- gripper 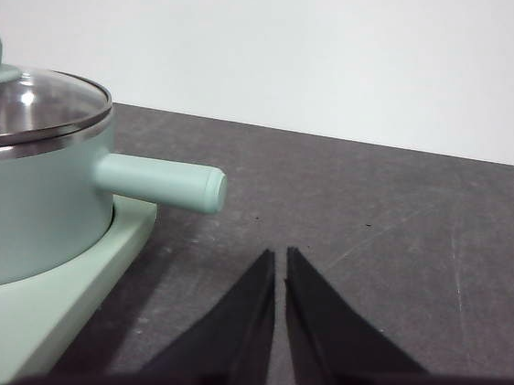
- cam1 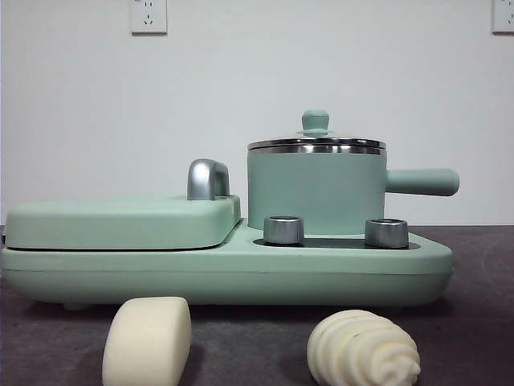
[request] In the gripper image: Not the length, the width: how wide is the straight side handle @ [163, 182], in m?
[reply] 0.028m
